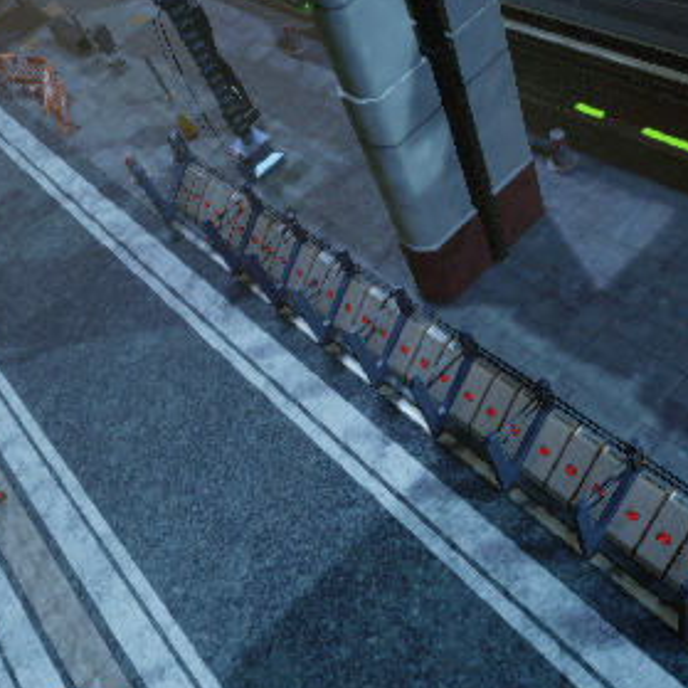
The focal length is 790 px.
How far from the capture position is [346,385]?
436 inches

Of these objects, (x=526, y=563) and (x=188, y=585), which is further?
(x=188, y=585)

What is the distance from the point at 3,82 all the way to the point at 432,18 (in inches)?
588

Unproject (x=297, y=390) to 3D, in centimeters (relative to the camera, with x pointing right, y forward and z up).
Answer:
(-66, 1133, -67)

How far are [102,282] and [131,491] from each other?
4552mm

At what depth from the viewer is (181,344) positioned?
1268 centimetres

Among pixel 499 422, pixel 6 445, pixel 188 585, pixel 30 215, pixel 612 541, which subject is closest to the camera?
pixel 612 541

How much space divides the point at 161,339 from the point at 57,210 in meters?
4.97

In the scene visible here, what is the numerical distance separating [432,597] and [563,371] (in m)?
3.30

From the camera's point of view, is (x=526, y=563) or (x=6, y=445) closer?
(x=526, y=563)

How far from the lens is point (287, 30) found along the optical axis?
52.9 ft

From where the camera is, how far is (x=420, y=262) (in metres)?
10.6

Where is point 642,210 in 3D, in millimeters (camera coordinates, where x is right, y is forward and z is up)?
(4237, 11068, 1885)

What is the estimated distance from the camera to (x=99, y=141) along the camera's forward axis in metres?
17.0

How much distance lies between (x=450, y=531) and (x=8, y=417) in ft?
25.5

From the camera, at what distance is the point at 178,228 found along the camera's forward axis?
14.3 m

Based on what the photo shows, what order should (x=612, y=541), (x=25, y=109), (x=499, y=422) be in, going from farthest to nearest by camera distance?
(x=25, y=109) → (x=499, y=422) → (x=612, y=541)

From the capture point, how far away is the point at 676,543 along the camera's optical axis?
25.8 feet

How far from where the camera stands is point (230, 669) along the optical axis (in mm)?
9291

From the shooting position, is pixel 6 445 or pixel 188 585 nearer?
pixel 188 585

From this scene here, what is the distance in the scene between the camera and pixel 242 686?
9115mm

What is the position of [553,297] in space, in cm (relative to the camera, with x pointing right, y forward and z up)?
(288, 1074, 64)

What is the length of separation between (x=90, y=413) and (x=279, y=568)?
449 centimetres
